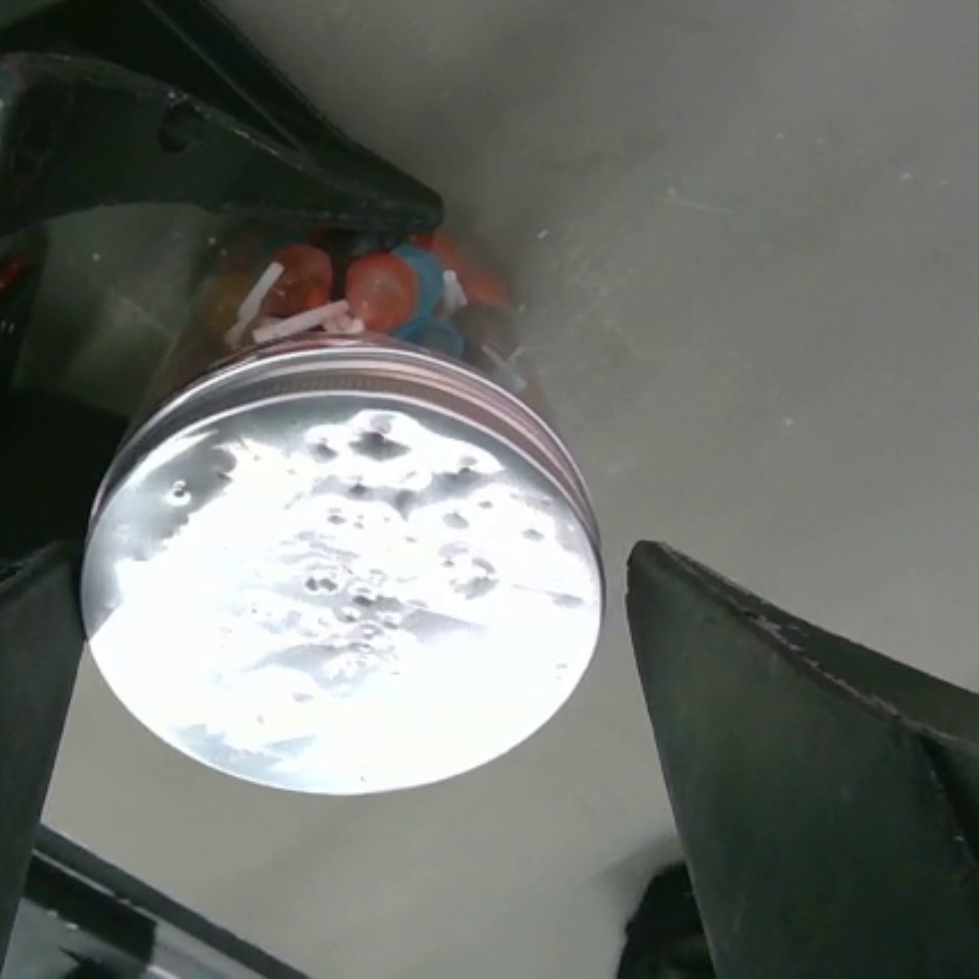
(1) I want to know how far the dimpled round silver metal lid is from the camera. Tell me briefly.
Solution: I'd estimate 13.9 centimetres.
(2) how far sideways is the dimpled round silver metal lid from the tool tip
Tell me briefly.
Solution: 0.2 centimetres to the left, roughly.
